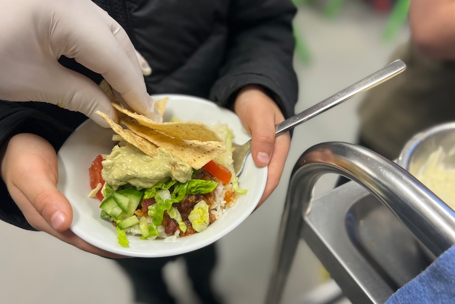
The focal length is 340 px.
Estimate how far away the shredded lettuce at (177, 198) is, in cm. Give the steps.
Endpoints: (154, 222), (217, 182)
Physical size ≈ 5.6 cm
Size in pixels = √((217 - 154)² + (222 - 182)²) = 75 px
Depth = focal length · physical size / size in pixels = 340 · 5.6 / 75 = 25.4 cm
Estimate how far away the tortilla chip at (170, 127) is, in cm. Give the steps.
Endpoints: (119, 111), (215, 133)
Physical size ≈ 7.5 cm
Size in pixels = √((215 - 119)² + (133 - 111)²) = 98 px
Depth = focal length · physical size / size in pixels = 340 · 7.5 / 98 = 26.0 cm
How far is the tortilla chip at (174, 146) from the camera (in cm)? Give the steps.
Endpoints: (121, 122), (223, 147)
Physical size ≈ 8.0 cm
Size in pixels = √((223 - 121)² + (147 - 122)²) = 105 px
Depth = focal length · physical size / size in pixels = 340 · 8.0 / 105 = 25.9 cm
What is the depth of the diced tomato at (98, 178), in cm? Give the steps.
Endpoints: (99, 154), (100, 201)
Physical size ≈ 3.7 cm
Size in pixels = √((100 - 99)² + (201 - 154)²) = 47 px
Depth = focal length · physical size / size in pixels = 340 · 3.7 / 47 = 26.8 cm
